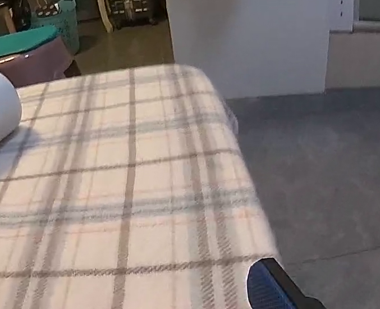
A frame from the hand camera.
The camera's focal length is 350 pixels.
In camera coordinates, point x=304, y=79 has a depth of 133.0 cm.
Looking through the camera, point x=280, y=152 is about 109.6 cm away.
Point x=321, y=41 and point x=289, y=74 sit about 18.9 cm from each other.
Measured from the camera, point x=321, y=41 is 123.0 cm away.
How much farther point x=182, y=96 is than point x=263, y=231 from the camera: 12.9 cm.
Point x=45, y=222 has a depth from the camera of 20.9 cm.
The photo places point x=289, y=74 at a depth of 131.0 cm.
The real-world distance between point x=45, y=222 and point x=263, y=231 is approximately 13.8 cm.
